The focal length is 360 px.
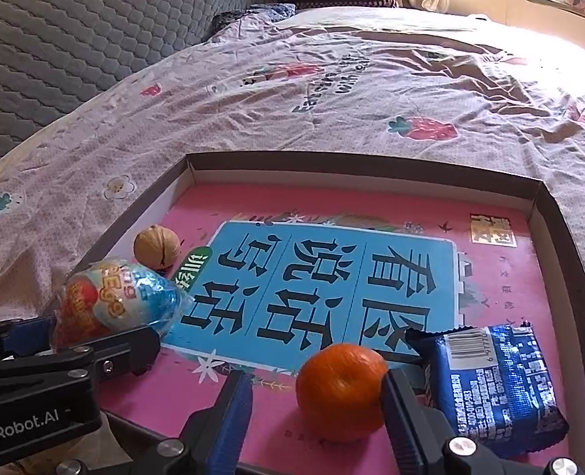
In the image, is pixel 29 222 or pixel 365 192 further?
pixel 29 222

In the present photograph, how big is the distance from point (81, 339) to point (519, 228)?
0.922ft

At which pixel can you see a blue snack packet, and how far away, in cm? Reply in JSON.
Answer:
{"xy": [494, 384], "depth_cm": 11.5}

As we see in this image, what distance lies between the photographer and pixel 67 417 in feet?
0.270

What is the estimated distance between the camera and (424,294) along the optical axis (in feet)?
0.621

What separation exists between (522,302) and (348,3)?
5.939ft

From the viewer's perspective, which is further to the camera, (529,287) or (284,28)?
(284,28)

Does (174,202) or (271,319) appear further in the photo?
(174,202)

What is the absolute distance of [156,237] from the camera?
22.3cm

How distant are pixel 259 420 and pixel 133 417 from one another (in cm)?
6.8

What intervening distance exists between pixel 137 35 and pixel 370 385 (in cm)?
107.7

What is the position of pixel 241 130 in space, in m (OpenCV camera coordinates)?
(-0.060, -0.124, 0.396)

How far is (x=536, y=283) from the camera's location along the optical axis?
17.9 centimetres

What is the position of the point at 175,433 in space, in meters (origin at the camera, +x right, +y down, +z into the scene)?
(-0.057, 0.090, 0.144)

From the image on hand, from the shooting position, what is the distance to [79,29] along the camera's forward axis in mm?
657

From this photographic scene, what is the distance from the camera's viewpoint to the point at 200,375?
167 mm

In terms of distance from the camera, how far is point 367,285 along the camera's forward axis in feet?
0.654

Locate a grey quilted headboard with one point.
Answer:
(4, 34)

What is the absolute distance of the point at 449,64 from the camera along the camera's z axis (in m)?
0.514
